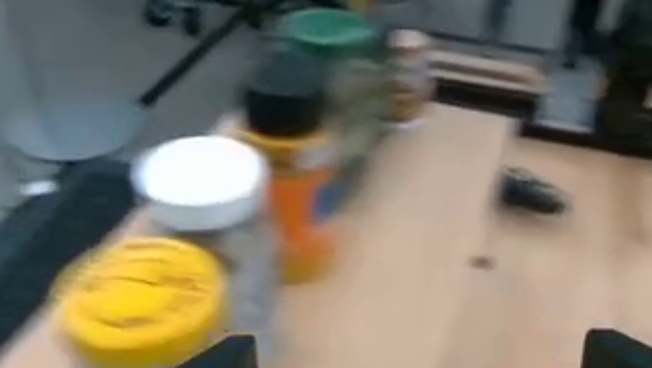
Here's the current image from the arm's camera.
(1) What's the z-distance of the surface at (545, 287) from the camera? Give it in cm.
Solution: About 57.7 cm
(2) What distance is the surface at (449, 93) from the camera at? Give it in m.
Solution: About 0.844 m
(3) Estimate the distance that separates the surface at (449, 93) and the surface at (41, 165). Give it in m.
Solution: About 1.565 m
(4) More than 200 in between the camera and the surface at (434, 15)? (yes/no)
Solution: No
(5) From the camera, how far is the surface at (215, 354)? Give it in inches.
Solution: About 3.7 in
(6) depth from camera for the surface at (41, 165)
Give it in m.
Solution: About 2.059 m
